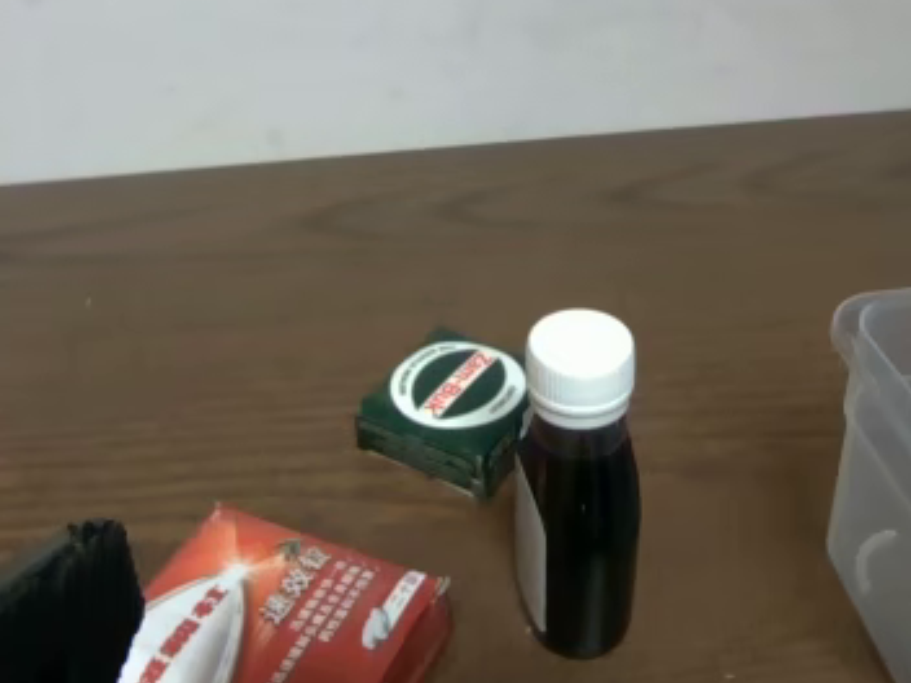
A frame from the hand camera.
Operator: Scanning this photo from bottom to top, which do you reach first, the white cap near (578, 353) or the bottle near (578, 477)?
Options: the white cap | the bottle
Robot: the bottle
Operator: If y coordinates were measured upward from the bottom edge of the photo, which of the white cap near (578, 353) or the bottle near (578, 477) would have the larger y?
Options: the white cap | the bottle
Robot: the white cap
